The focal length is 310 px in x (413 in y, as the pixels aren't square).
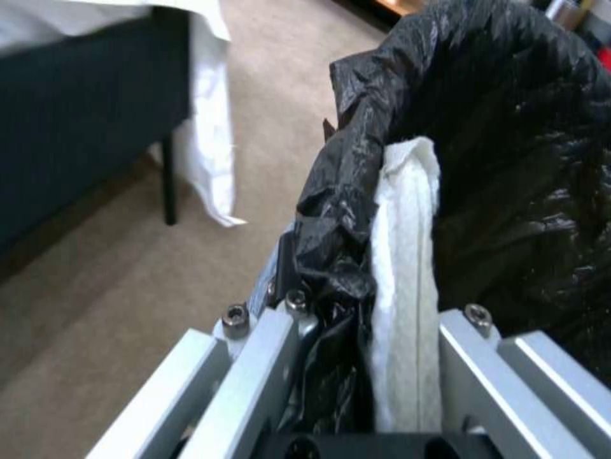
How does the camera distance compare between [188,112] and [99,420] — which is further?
[188,112]

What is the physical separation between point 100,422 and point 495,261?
0.521 metres

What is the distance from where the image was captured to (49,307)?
50.6cm

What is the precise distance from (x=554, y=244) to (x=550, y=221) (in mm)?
11

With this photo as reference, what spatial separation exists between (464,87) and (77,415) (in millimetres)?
557

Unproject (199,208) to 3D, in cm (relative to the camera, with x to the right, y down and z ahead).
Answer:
(-23.5, -3.3, 69.6)

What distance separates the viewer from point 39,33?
0.300 m

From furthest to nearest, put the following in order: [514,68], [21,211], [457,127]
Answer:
[21,211], [457,127], [514,68]

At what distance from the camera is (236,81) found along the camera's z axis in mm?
1020

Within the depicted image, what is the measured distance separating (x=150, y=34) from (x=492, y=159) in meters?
0.416

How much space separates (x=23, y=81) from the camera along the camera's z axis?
30.5 centimetres

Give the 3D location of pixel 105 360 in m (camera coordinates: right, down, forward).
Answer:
(-0.313, 0.156, 0.488)

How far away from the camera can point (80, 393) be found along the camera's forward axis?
1.499ft

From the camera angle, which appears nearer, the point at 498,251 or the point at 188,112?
the point at 498,251

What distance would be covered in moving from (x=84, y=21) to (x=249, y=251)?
1.368 feet

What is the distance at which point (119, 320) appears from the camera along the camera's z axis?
524 mm

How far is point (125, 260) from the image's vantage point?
58.6 centimetres

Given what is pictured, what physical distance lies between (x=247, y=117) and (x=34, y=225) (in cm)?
63.0

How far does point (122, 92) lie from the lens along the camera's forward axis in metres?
0.406

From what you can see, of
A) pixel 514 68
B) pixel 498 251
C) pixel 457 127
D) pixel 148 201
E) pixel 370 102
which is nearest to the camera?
pixel 370 102

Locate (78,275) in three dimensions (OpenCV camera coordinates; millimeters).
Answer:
(-399, 62, 546)

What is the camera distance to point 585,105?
0.521ft

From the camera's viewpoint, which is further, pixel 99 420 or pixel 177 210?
pixel 177 210
